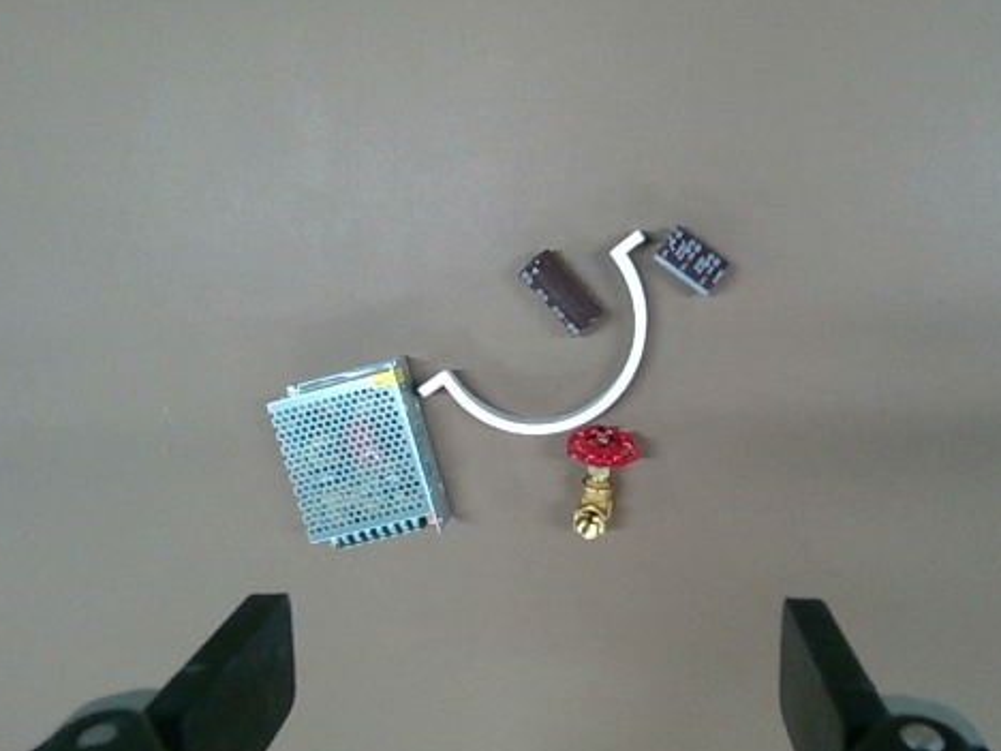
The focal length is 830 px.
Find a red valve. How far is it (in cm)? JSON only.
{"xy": [597, 448], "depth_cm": 58.7}
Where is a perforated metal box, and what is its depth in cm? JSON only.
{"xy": [351, 428], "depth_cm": 59.5}
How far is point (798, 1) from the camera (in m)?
0.58
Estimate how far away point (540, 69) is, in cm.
59.5
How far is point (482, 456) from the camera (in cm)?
62.9
